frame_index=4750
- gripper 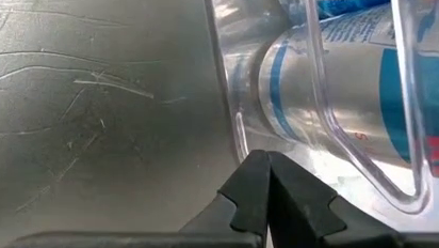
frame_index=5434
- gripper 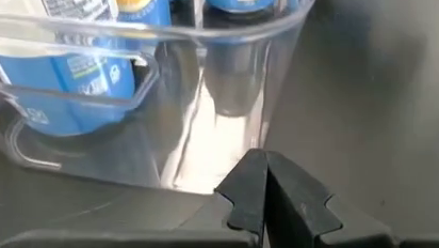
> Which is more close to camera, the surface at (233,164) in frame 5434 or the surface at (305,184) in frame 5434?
surface at (305,184) in frame 5434
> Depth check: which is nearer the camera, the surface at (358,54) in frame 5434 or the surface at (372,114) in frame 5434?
surface at (372,114) in frame 5434
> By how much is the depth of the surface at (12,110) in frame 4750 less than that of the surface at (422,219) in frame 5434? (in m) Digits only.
0.056
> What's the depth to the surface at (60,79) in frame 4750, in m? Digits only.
0.117
